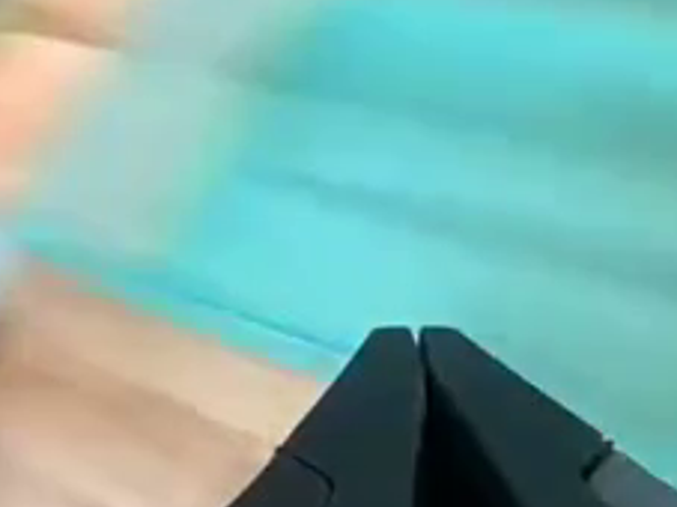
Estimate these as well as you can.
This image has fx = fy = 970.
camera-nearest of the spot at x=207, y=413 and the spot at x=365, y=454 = the spot at x=365, y=454
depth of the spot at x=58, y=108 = 47.3 centimetres
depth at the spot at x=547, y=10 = 36.4 centimetres
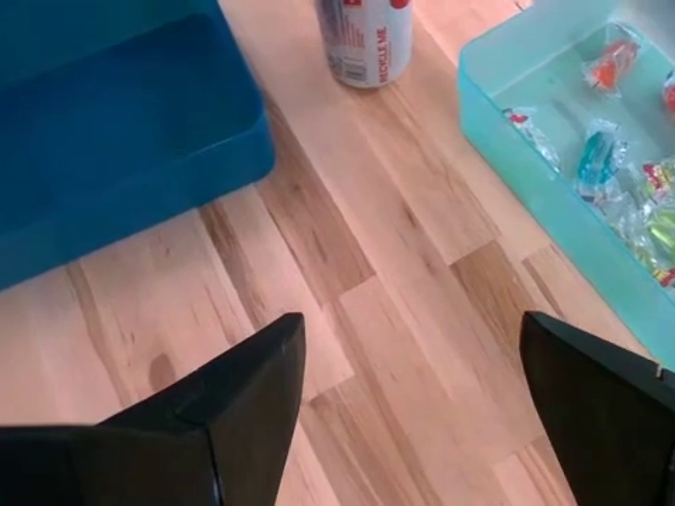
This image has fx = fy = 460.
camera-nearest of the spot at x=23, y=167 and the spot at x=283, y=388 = the spot at x=283, y=388
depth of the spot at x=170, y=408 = 6.4 centimetres
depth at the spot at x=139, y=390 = 30.2 centimetres
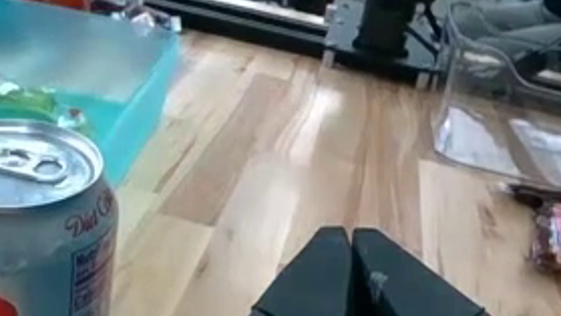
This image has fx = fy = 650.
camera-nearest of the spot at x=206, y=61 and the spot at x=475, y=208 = the spot at x=475, y=208
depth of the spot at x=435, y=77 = 72.2 centimetres
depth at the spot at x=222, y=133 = 52.8 centimetres
